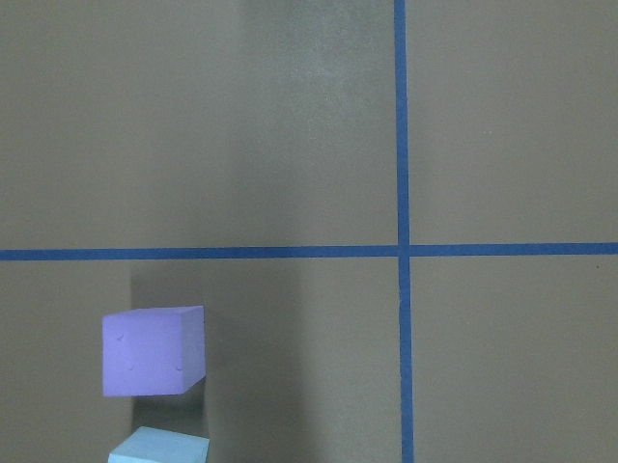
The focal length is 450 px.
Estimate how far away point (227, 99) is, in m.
0.406
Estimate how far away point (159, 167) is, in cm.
40.6
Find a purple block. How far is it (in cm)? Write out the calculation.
Location: (153, 346)
Opposite edges: (103, 353), (204, 349)
Size in pixels = sqrt((204 - 103)^2 + (353 - 349)^2) = 101 px
Real size: about 8.1 cm
Depth = focal length * real size / size in pixels = 450 * 8.1 / 101 = 36.1 cm
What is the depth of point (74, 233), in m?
0.406
